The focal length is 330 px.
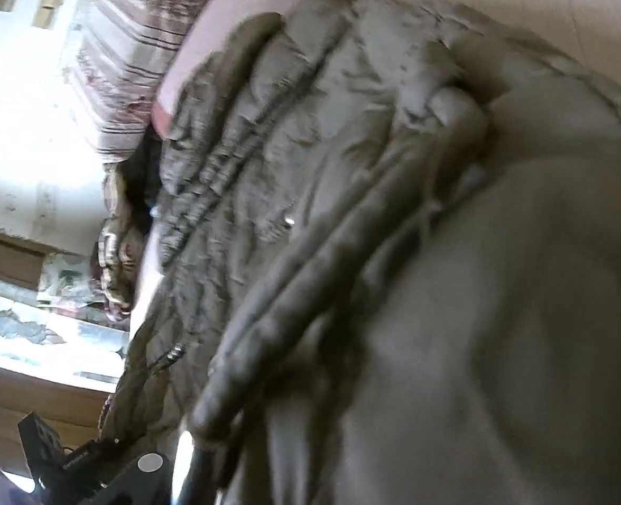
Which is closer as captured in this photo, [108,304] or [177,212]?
[177,212]

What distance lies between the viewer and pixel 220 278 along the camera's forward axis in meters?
0.293

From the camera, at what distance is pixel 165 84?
2.160 ft

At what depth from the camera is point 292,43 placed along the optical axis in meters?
0.307

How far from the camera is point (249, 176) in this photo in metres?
0.317

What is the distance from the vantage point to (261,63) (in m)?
0.331

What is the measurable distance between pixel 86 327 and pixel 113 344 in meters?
0.150

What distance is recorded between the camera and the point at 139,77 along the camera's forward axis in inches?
24.91

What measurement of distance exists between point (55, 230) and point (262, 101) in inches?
57.87

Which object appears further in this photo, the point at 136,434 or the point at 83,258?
the point at 83,258

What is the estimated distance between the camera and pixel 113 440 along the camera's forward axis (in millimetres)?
260

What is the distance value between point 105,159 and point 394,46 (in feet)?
3.014

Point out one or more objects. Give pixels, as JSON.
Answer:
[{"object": "jacket", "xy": [513, 319]}, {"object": "striped pillow", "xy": [131, 29]}]

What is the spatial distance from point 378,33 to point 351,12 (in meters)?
0.108

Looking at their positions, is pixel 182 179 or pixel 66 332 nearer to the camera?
pixel 182 179

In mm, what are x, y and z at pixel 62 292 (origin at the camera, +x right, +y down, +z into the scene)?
(-1058, 135, 1081)

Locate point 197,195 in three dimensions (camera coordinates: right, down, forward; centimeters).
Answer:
(-15.4, -7.9, 42.2)

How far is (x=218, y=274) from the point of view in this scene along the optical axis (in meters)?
0.300
